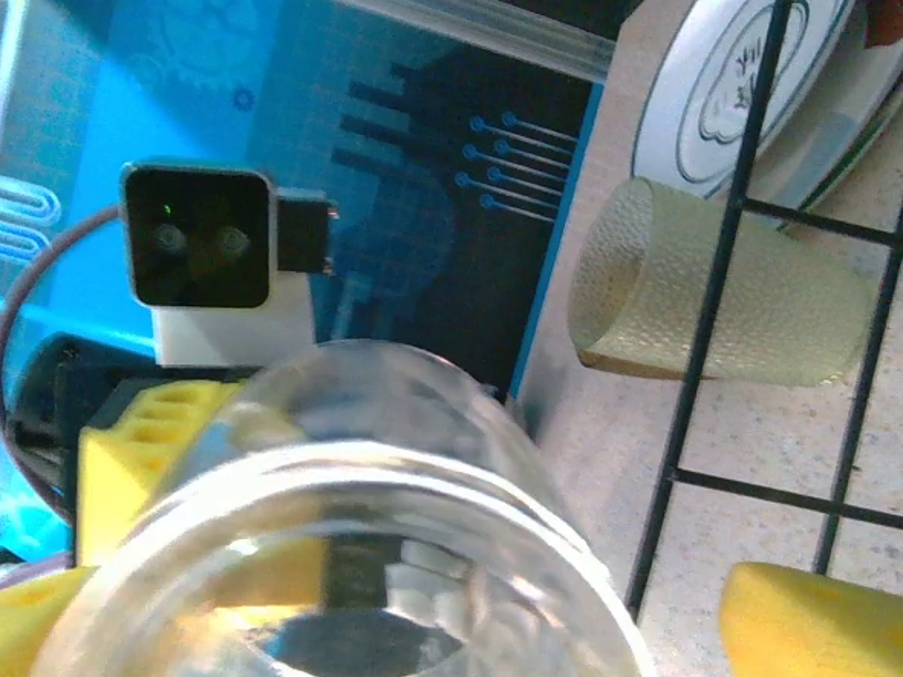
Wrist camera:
If the frosted cup near (796, 313) switched sides relative to the gripper, would it end up on the camera's right?
No.
Is the horizontal gap from the dish rack near (674, 475) to the right edge bigger than half the image width?
No.
In an unaltered print of this photo, which half, right or left, should you tell a friend to check for the part of the dish rack near (674, 475)?
Right.
